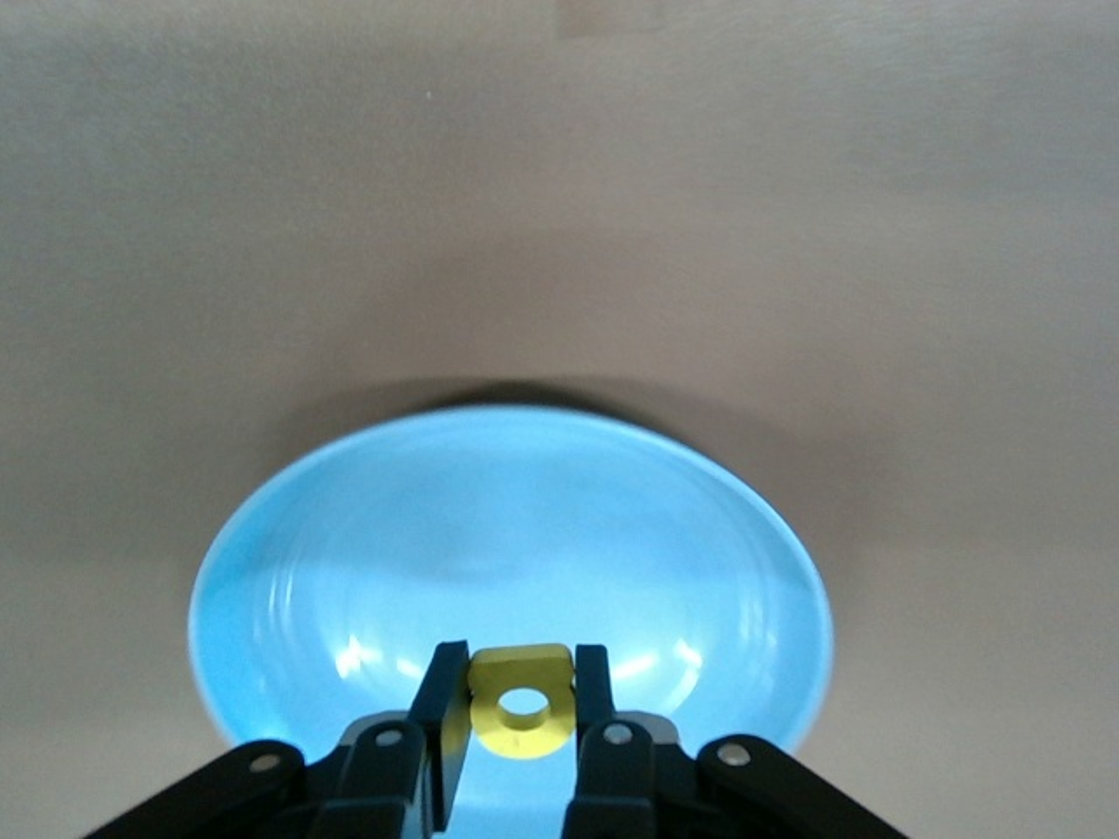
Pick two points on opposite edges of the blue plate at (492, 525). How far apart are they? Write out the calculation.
Actual span ≈ 18.1 cm
Edges: (197, 587), (818, 575)
Apparent span = √((818 - 197)² + (587 - 575)²) = 621 px
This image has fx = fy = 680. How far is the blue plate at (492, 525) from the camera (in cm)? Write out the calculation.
Depth = focal length · actual span / apparent span = 680 · 18.1 / 621 = 19.8 cm
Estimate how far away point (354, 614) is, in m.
0.226
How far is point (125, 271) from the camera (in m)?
0.175
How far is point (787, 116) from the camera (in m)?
0.160
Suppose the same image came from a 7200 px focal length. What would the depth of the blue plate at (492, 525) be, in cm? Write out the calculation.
Depth = focal length · actual span / apparent span = 7200 · 18.1 / 621 = 209.9 cm
